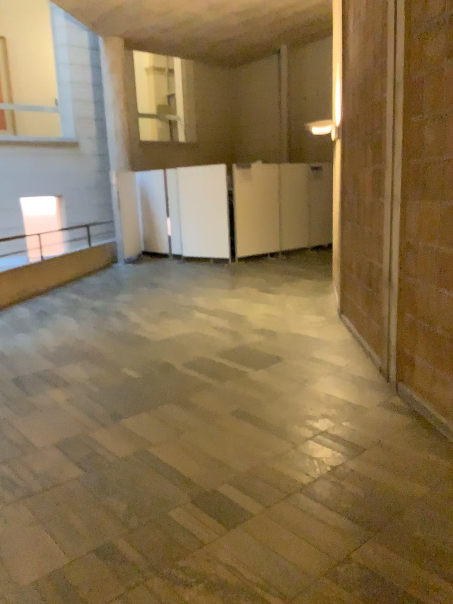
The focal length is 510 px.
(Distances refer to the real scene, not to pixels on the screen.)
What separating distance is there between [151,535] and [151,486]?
37cm

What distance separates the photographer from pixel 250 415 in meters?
3.29

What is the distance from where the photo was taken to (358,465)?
265cm

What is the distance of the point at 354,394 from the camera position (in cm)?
354

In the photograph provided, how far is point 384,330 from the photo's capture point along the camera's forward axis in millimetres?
3707

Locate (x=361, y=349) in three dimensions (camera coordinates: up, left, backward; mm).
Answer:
(-468, -1179, -4402)

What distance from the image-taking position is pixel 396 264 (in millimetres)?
3455

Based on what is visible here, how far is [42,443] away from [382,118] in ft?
10.2

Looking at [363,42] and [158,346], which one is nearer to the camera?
[363,42]

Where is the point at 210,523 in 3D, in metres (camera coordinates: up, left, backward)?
(-1.02, 0.07, -2.25)

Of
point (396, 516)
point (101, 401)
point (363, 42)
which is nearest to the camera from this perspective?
point (396, 516)

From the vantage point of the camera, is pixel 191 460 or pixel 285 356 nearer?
pixel 191 460

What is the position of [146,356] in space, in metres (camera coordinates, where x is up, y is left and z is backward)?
(-0.54, 0.70, -4.48)

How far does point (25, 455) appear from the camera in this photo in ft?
9.51

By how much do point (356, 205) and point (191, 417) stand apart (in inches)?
93.0

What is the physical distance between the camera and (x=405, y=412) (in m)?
3.24

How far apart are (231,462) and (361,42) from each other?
3257mm

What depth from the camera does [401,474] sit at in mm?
2553

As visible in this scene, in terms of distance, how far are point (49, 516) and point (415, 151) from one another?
2861 millimetres

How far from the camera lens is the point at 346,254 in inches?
191

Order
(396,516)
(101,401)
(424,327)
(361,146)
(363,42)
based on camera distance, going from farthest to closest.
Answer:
(361,146) → (363,42) → (101,401) → (424,327) → (396,516)

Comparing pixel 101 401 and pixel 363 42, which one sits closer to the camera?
pixel 101 401

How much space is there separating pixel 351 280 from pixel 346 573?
3.15m
